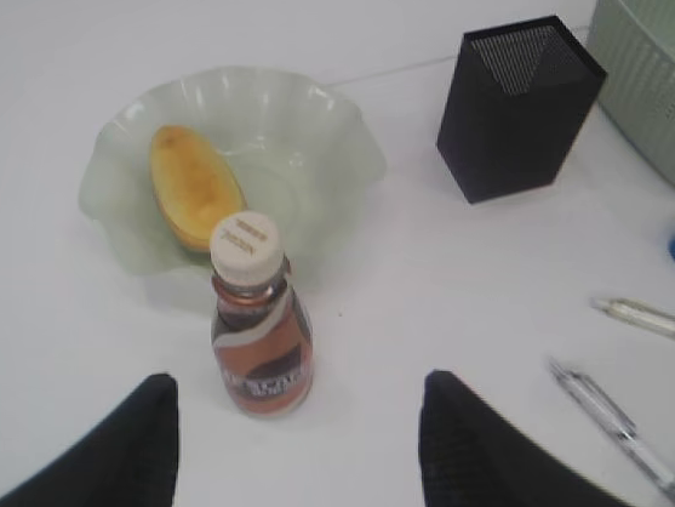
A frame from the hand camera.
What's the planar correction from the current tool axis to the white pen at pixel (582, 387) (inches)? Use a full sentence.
The in-plane displacement from the gripper axis to the white pen at pixel (582, 387) amounts to 7.1 inches to the right and 5.5 inches down.

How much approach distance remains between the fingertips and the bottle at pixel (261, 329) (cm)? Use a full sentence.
The bottle at pixel (261, 329) lies ahead of the gripper tips, along the gripper axis, by 16.0 centimeters.

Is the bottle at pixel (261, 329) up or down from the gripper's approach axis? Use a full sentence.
In the tool frame, the vertical direction toward the bottle at pixel (261, 329) is down.

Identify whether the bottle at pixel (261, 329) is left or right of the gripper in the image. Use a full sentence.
Relative to my fingers, the bottle at pixel (261, 329) is on my left.

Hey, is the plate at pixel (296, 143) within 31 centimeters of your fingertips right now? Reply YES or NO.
NO

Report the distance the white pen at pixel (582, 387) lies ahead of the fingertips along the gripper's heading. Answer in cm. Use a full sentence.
Depth-wise, along the approach, the white pen at pixel (582, 387) lies in front of the fingers by 22.3 centimeters.

